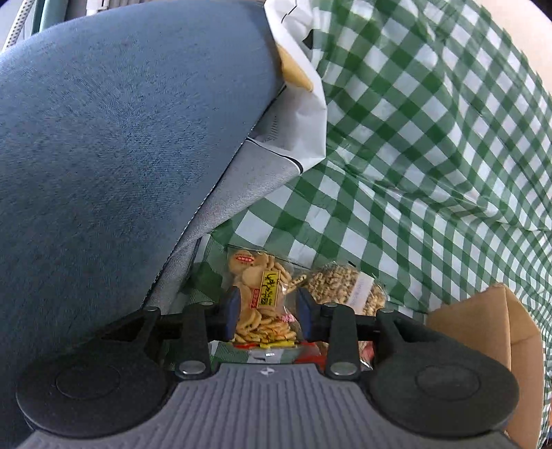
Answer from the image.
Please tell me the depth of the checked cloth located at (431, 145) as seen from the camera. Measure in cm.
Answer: Maybe 34.3 cm.
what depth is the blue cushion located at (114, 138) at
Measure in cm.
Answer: Maybe 8.3 cm.
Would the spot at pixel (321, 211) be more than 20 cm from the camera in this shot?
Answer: yep
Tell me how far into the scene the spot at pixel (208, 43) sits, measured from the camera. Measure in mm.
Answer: Somewhere near 139 mm.
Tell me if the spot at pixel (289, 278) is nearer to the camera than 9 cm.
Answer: nope
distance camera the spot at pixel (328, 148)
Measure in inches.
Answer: Depth: 15.4 in.
